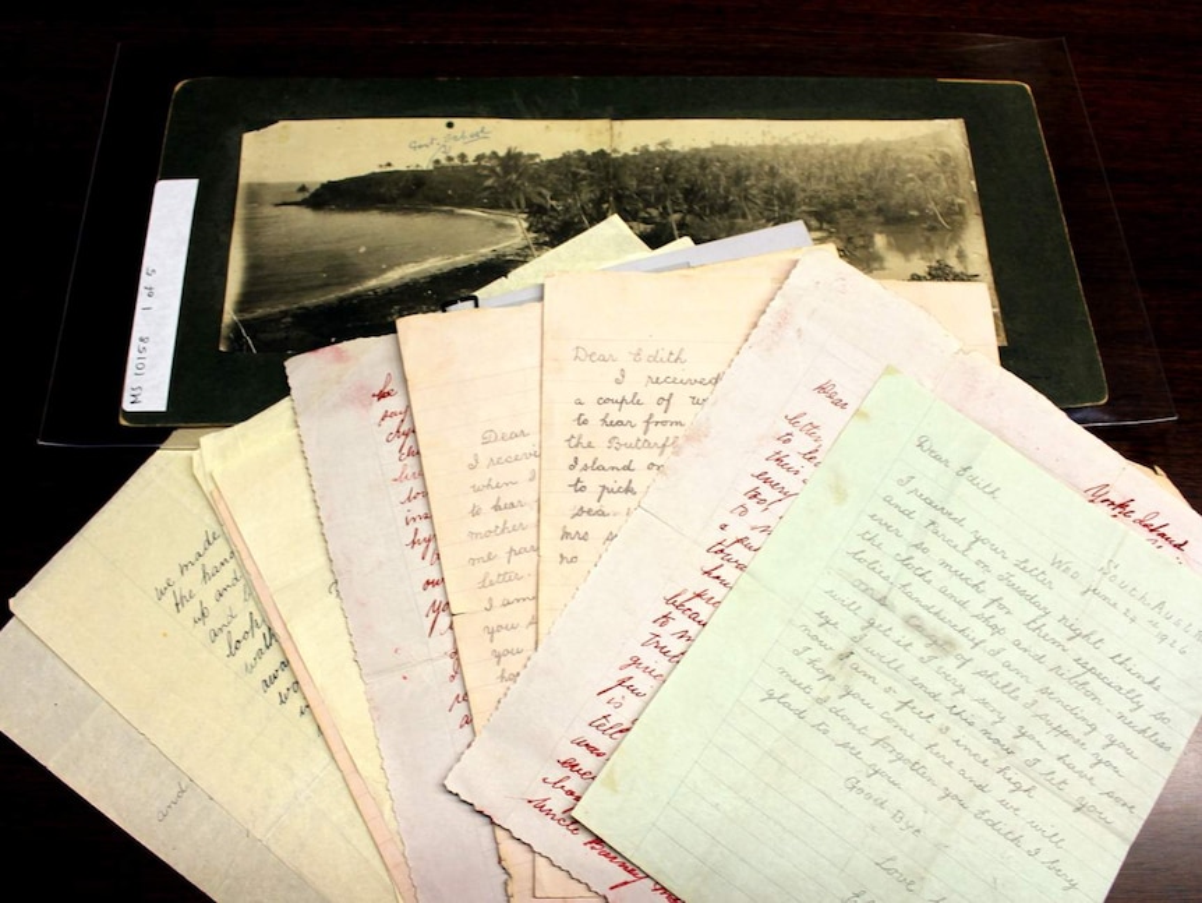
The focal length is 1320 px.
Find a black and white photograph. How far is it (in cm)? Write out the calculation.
Pixel: (557, 184)
Edges: (233, 235), (969, 173)
Apparent size = sqrt((969 - 233)**2 + (235 - 173)**2) = 739 px
Actual size ~ 30.2 cm
Distance from the camera = focal length * actual size / apparent size = 1320 * 30.2 / 739 = 53.9 cm
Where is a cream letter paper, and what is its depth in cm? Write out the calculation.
Pixel: (628, 394)
Edges: (538, 637), (697, 268)
Apparent size = sqrt((697 - 538)**2 + (637 - 268)**2) = 402 px
Actual size ~ 14.6 cm
Distance from the camera = focal length * actual size / apparent size = 1320 * 14.6 / 402 = 47.9 cm
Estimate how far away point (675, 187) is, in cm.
54.3
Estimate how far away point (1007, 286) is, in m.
0.532
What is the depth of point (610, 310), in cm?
49.0
